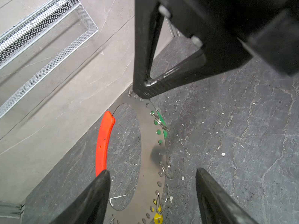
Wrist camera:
Question: Which one's further back, the spot at pixel (49, 40) or the red sleeve seen at (103, 143)?
Answer: The spot at pixel (49, 40)

Question: What's the distance from my viewpoint to the spot at pixel (289, 211)?
Answer: 8.4 in

Question: I'd like the distance from the camera to the spot at pixel (192, 140).
Answer: 14.2 in

